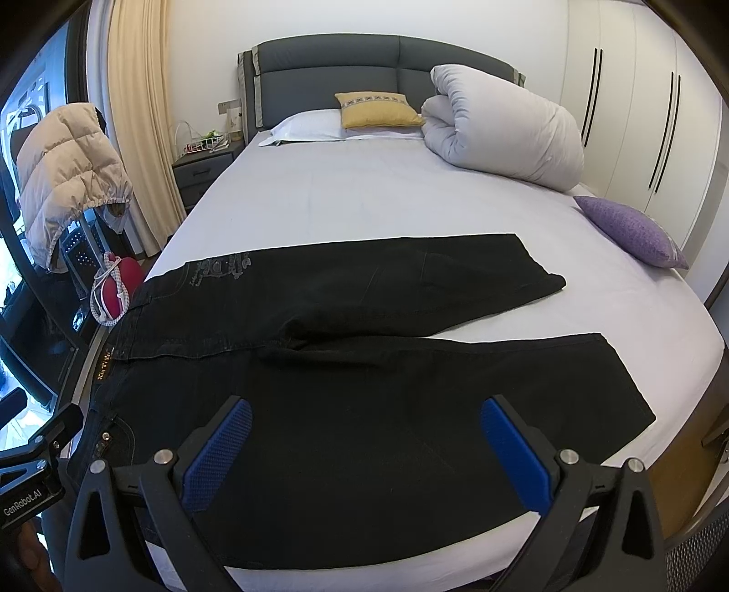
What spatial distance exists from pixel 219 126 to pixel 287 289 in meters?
2.10

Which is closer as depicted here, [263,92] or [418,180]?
[418,180]

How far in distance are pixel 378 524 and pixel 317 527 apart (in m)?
0.05

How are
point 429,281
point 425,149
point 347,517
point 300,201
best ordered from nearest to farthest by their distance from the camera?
point 347,517 < point 429,281 < point 300,201 < point 425,149

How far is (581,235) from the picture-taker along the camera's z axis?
660 mm

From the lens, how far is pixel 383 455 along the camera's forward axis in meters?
0.24

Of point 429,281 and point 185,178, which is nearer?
point 429,281

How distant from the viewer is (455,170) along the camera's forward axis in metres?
0.93

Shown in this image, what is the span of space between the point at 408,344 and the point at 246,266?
0.30 m

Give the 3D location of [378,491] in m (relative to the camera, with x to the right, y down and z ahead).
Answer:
(0.013, 0.162, 0.218)

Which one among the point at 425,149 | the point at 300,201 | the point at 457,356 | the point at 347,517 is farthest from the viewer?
the point at 425,149

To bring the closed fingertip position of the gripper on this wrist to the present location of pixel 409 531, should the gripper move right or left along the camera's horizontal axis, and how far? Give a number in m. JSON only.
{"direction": "right", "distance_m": 0.038}

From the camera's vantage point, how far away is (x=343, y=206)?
660 mm

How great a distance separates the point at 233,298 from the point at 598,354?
0.57 meters

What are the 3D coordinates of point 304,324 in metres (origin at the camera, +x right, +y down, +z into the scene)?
(-0.073, 0.014, 0.337)

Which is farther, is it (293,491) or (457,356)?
(457,356)

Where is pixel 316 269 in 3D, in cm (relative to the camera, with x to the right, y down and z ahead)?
(-7.5, -6.9, 44.0)

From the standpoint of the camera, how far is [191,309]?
0.36 metres

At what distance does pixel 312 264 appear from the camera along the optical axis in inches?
17.69

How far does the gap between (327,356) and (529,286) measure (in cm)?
38.0

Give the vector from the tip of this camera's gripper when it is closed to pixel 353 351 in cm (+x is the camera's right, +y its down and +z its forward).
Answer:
(-1.3, 0.7, 19.2)

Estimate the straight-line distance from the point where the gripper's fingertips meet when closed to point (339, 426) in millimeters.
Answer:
159

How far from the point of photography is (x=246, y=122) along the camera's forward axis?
5.094 feet

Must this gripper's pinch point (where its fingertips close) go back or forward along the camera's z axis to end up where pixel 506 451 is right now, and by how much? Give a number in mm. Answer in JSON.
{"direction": "back", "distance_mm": 45}

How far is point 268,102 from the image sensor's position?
1483mm

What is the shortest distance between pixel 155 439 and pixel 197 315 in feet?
0.62

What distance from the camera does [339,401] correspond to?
11.20 inches
